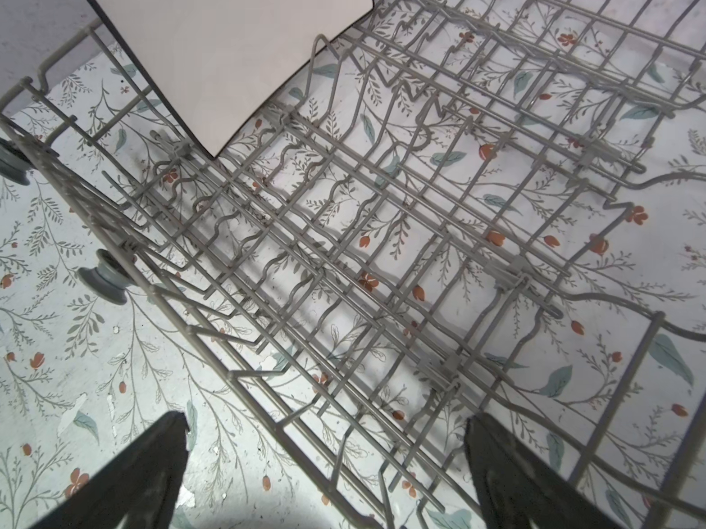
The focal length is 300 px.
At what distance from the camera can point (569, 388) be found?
0.718 feet

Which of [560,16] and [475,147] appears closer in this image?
[475,147]

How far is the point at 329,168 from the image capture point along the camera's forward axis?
10.59 inches

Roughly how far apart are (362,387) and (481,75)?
28.4cm

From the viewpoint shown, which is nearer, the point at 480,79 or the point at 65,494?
the point at 65,494

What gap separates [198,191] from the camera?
26.5cm

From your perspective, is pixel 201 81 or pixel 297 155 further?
pixel 297 155

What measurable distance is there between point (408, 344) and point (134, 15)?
0.889 feet

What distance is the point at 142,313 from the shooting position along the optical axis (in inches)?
9.27

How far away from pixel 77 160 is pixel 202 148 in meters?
0.150

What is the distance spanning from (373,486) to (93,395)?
217 mm

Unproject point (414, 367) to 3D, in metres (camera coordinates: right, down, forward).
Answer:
(0.042, 0.067, 0.219)

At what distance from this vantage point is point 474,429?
0.095m

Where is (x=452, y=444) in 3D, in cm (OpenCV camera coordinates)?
(6.4, 11.0, 20.8)

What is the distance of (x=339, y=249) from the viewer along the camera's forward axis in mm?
236

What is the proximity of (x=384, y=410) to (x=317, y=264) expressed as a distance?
110 millimetres

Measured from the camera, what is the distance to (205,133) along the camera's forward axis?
9.53 inches

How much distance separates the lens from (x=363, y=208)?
0.257 metres

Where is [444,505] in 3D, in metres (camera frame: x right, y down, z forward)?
(0.057, 0.142, 0.199)

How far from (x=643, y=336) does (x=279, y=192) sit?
0.945 ft

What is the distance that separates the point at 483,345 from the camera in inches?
8.83
